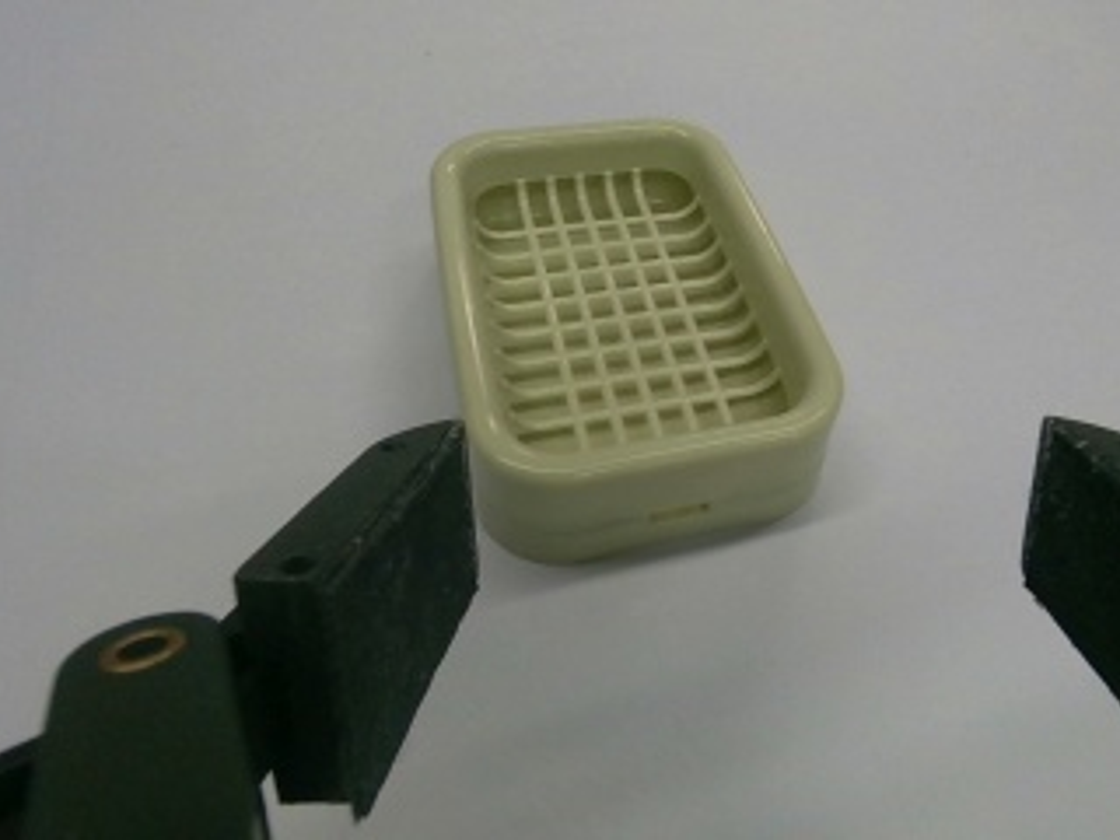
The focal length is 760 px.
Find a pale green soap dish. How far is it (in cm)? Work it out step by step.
Location: (649, 372)
Endpoints: (455, 359), (808, 306)
Apparent size = sqrt((808 - 455)^2 + (359 - 306)^2) = 357 px
Real size: about 8.4 cm
Distance from the camera = focal length * real size / apparent size = 760 * 8.4 / 357 = 17.9 cm
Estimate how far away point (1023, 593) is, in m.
0.178
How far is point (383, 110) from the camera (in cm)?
27.5
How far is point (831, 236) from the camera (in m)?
0.252
